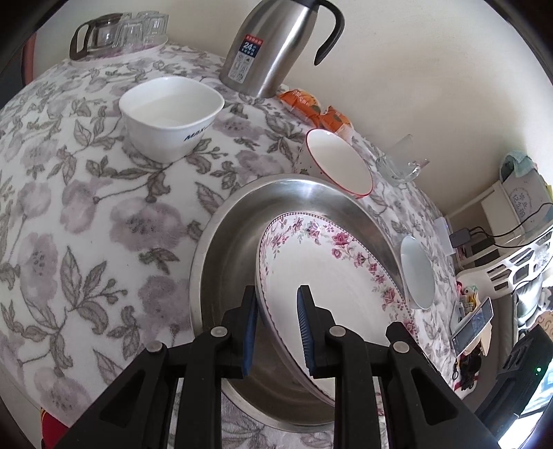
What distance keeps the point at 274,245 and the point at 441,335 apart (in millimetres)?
448

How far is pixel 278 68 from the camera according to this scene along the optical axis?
29.6cm

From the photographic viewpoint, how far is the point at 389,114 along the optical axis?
17.39 inches

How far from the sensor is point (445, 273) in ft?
1.409

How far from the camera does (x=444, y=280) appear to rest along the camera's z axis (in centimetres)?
40.8

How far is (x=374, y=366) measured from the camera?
65mm

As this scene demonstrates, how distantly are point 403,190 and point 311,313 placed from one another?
509 millimetres

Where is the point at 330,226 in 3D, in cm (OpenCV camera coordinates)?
(5.5, -1.1, 21.0)

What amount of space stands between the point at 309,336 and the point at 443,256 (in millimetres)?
597

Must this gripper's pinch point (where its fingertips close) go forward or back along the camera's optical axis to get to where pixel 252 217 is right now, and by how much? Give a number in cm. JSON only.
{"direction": "forward", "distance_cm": 4.1}

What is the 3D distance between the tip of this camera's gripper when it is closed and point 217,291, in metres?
0.037

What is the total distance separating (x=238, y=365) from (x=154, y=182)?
0.201 meters

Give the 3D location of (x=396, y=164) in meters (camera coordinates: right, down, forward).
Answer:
(0.270, -0.162, 0.398)

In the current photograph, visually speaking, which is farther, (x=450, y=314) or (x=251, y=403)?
(x=450, y=314)

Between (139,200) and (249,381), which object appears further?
(139,200)

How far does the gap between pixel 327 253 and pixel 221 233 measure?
11.4 centimetres

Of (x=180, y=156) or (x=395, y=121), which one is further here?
(x=395, y=121)

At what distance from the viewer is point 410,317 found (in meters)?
0.175

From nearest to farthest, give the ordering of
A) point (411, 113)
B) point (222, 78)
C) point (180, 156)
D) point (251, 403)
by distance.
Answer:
point (251, 403) < point (180, 156) < point (222, 78) < point (411, 113)

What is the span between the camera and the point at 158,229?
7.02 inches

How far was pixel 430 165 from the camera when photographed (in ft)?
1.691

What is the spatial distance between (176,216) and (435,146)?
0.685 meters

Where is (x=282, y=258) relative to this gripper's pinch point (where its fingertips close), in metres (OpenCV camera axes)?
(0.006, -0.018, 0.046)

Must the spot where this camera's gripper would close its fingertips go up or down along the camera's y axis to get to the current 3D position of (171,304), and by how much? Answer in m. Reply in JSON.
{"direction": "down", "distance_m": 0.022}

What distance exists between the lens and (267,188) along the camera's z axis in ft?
0.586

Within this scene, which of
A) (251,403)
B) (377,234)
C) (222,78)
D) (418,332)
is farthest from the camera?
(222,78)

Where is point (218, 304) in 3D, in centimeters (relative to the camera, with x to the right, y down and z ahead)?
(-3.6, 4.3, 12.8)
